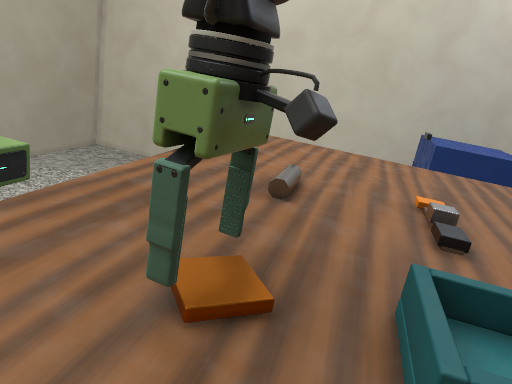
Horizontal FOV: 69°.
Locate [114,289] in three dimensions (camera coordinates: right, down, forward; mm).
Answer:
(-116, 80, 307)

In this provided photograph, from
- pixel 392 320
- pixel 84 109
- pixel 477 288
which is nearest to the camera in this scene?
pixel 477 288

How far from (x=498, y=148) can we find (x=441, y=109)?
21.39 inches

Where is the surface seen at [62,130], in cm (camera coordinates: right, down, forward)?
(-182.0, -57.8, 352.8)

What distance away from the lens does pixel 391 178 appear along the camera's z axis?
919 millimetres

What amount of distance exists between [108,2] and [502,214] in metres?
3.895

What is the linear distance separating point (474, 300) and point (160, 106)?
29.0 cm

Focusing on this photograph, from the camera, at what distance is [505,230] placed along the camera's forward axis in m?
0.661

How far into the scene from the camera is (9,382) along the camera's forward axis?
0.210 metres

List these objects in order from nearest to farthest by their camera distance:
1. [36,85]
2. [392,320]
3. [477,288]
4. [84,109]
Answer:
[477,288] → [392,320] → [36,85] → [84,109]

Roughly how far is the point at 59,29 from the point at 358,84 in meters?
2.598

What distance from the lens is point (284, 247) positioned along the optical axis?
0.439m

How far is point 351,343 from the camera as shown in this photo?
293mm

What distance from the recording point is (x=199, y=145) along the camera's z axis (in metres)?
0.246

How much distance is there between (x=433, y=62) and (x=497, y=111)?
62.8cm

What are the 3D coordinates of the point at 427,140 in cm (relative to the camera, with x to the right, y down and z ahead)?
(118.5, -35.6, 259.1)

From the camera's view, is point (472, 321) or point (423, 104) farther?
point (423, 104)

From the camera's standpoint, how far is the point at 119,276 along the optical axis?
0.326 metres

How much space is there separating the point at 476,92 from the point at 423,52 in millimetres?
519

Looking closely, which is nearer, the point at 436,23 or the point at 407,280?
the point at 407,280

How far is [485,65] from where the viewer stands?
2890 millimetres

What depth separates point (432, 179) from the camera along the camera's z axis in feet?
3.275

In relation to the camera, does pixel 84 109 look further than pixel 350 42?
Yes
